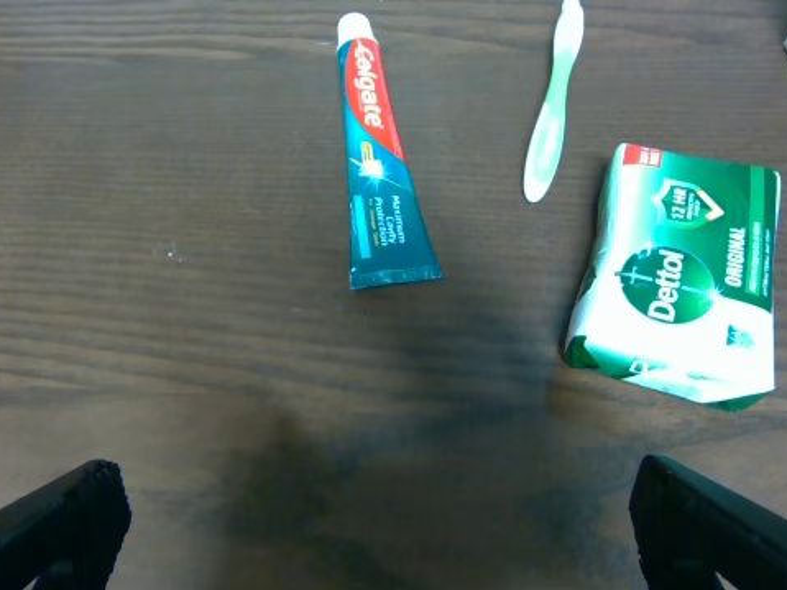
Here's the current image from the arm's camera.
Looking through the camera, which side of the toothbrush at (551, 99) does the toothpaste tube at (377, 156) not sit on, right or left?
(A) right (B) left
Answer: A
To make the toothbrush at (551, 99) bump the toothpaste tube at (377, 156) by a sideways shove, should the shove go rightward or leftward, as the camera sees it?
(A) rightward (B) leftward
Answer: B
To set a cup down right next to the green-and-white soap box at (677, 273), which side of the image should it go on, right or left?
(A) left (B) right
Answer: B
Would someone who claims the green-and-white soap box at (677, 273) lies right of the image centre be mistaken?
(A) no (B) yes
Answer: A
